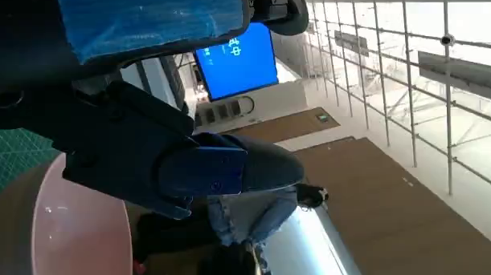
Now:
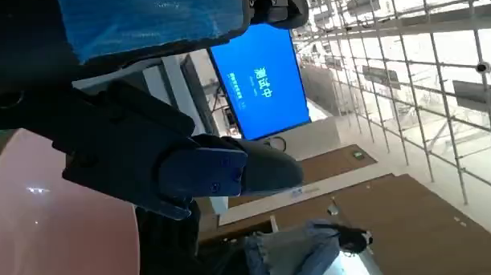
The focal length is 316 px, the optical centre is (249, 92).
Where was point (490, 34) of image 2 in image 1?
[459, 7]
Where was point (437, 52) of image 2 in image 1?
[407, 22]
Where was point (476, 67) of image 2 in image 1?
[440, 39]
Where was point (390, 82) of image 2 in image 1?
[359, 49]
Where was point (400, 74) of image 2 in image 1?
[370, 42]
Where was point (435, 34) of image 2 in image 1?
[407, 3]
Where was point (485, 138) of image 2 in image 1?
[440, 107]
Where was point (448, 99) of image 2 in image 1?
[411, 68]
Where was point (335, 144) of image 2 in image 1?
[301, 106]
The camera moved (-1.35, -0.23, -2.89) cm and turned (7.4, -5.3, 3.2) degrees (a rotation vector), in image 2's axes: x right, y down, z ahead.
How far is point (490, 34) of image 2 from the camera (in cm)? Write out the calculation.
In image 1: (459, 7)
Lens distortion: small
Corrected for the turn = (459, 7) rotated by (-7.4, 5.3, -3.2) degrees = (493, 33)
Shift in x = 493 - 490 = 3 px, too small to triangulate
Depth by eye ≈ 257.3 cm
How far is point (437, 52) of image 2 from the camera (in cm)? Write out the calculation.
In image 1: (407, 22)
Lens distortion: small
Corrected for the turn = (407, 22) rotated by (-7.4, 5.3, -3.2) degrees = (438, 52)
Shift in x = 438 - 437 = 1 px, too small to triangulate
Depth by eye ≈ 323.7 cm
